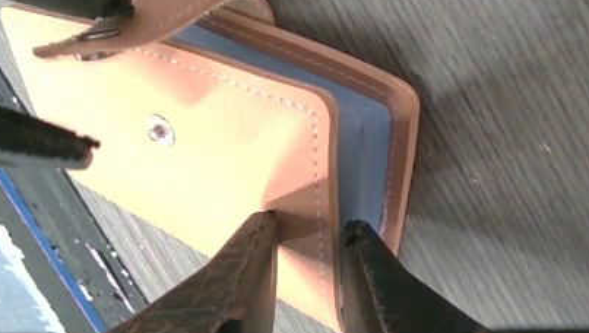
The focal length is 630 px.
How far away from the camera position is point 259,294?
0.350 ft

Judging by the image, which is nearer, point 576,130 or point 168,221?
point 576,130

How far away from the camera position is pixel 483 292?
149 mm

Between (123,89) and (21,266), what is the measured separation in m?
0.241

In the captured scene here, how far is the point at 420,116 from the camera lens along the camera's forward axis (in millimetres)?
137

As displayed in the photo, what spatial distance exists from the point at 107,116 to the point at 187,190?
0.030 metres

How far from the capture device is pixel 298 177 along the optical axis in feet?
0.430

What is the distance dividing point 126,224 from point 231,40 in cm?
13.6

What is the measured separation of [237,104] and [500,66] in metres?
0.053

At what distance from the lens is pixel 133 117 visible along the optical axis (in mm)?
161

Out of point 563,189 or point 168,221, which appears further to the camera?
point 168,221

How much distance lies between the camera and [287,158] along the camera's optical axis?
0.131 meters

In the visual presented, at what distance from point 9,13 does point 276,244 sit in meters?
0.098

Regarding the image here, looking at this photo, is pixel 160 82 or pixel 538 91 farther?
pixel 160 82

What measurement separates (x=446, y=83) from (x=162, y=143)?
0.071 m

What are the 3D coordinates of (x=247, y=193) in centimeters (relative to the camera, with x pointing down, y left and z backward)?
(0.6, 1.1, -14.6)

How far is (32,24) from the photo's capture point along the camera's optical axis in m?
0.167

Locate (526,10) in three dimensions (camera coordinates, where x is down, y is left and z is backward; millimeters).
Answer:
(-28, -42, -111)

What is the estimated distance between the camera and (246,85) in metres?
0.128

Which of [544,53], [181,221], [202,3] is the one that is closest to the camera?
[544,53]

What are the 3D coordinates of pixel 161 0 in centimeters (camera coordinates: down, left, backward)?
(-3.6, 2.8, -13.7)

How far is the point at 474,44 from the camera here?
0.396 feet

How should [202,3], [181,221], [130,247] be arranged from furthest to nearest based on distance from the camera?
[130,247] → [181,221] → [202,3]
